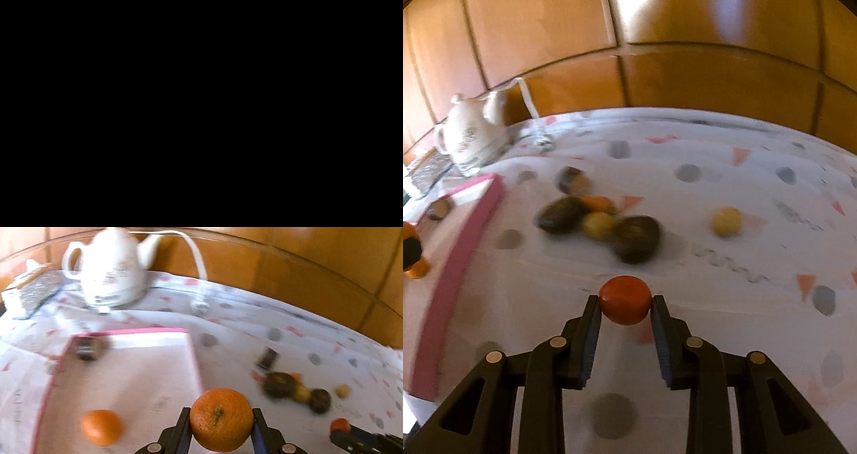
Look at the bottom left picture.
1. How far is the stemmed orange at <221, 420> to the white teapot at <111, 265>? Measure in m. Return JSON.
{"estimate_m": 0.343}
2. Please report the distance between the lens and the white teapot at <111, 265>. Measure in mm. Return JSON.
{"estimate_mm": 268}
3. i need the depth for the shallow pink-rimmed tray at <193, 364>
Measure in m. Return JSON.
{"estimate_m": 0.244}
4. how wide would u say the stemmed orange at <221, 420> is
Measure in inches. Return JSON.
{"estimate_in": 1.4}
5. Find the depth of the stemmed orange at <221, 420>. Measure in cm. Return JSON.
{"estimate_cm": 9.6}
